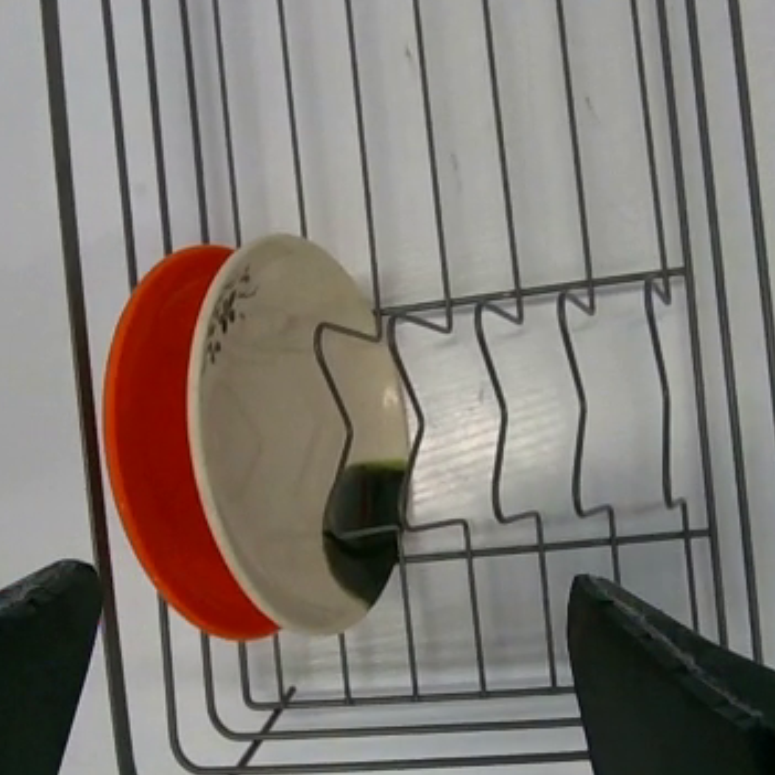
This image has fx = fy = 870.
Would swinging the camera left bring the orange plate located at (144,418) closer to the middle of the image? Yes
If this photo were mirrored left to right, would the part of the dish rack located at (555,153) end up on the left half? Yes
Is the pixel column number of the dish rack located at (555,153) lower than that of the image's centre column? No
